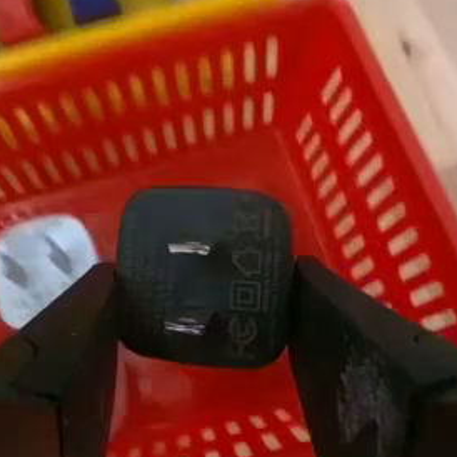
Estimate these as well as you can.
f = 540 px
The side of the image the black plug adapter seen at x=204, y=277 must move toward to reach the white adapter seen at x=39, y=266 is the left.
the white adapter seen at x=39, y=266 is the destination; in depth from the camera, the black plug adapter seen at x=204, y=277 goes farther
